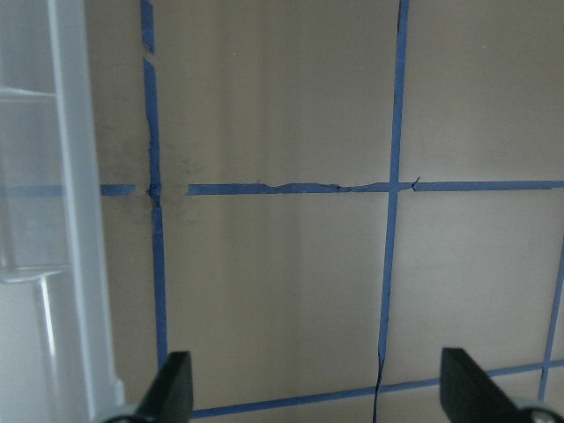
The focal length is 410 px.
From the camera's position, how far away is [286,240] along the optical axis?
41.1 centimetres

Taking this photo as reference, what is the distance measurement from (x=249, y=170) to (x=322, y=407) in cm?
28.2

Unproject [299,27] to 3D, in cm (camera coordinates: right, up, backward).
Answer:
(1.1, 16.6, -37.3)

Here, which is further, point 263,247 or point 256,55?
point 263,247

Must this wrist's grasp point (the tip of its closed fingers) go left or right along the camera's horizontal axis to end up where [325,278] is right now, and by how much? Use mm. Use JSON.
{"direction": "right", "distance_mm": 30}

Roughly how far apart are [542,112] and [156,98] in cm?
40.8

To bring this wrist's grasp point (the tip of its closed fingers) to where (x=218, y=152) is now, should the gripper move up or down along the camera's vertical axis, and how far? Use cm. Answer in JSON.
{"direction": "up", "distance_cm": 11.2}

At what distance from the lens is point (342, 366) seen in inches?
17.93

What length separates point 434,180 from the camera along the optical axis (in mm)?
436

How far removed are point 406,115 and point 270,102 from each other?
141mm

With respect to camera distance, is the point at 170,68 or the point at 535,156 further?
the point at 535,156

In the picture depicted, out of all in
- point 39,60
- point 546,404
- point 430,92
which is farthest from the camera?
point 546,404

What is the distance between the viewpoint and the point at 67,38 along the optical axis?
333mm

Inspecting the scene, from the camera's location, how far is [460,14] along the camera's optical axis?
0.41 meters

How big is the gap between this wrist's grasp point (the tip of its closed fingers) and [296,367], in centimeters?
30.5

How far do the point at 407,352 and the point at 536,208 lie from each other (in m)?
0.23

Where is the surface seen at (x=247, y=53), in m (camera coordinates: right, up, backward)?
(-0.036, 0.140, -0.367)

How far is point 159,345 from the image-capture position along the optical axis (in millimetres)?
402

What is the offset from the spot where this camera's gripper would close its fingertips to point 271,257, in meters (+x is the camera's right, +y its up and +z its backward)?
(-0.026, 0.011, -0.251)

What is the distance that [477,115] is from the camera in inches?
17.01

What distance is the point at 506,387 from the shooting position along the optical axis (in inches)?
20.44

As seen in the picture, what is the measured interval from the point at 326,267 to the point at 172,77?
237 millimetres

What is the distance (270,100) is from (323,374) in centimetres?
29.9

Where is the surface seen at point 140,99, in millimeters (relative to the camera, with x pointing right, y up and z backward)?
(-128, 96, -355)

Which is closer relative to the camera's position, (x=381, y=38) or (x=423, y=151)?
(x=381, y=38)

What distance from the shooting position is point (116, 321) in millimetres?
388

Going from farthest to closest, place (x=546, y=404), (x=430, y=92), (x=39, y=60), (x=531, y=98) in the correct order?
(x=546, y=404), (x=531, y=98), (x=430, y=92), (x=39, y=60)
